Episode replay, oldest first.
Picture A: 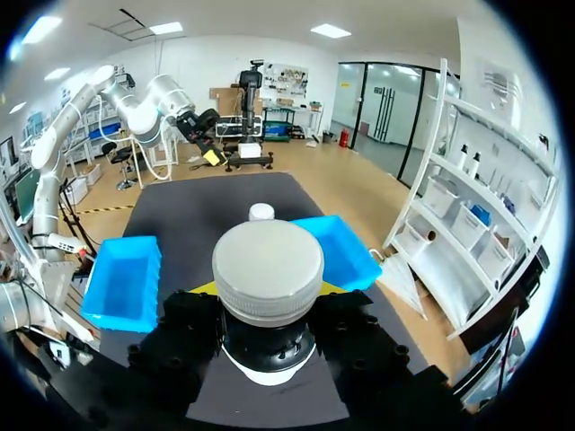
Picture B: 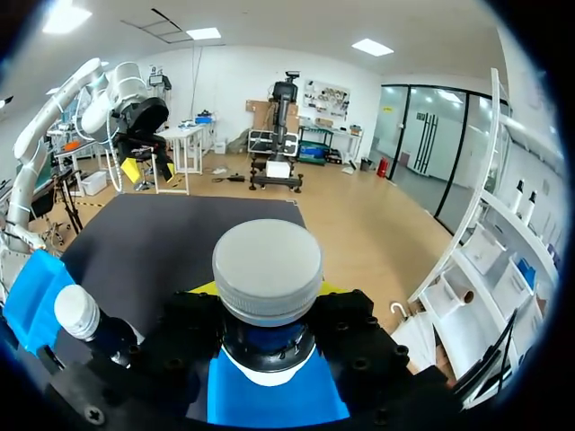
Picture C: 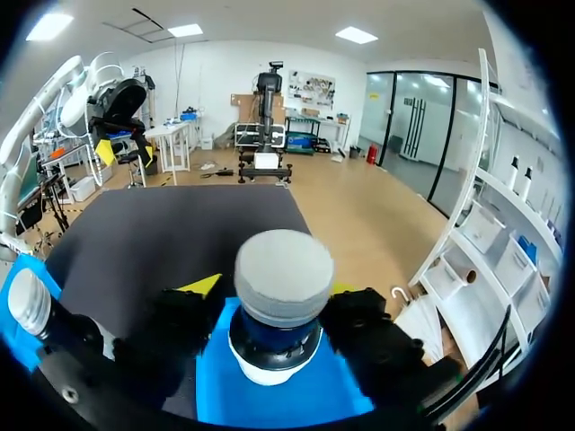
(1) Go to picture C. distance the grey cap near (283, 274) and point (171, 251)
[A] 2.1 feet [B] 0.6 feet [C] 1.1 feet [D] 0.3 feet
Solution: C
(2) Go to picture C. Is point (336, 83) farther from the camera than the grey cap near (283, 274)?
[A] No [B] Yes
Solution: B
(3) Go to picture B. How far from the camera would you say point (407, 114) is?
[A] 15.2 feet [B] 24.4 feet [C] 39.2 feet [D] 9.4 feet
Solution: D
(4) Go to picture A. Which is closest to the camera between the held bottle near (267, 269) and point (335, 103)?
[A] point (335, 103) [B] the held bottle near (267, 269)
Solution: B
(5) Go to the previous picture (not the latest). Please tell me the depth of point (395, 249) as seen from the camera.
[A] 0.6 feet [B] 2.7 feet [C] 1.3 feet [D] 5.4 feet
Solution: D
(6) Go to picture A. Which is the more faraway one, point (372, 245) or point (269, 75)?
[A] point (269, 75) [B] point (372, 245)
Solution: A
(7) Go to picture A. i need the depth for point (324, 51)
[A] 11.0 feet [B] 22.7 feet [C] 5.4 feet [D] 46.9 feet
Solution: A
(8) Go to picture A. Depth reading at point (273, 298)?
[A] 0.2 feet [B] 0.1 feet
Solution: A
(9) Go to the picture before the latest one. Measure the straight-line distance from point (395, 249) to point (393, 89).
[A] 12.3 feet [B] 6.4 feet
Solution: A
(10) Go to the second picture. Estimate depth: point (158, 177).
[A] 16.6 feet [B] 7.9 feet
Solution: B
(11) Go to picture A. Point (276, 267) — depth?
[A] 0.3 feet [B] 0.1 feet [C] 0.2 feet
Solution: C
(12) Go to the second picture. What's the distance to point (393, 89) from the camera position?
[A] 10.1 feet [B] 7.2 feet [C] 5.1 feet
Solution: A
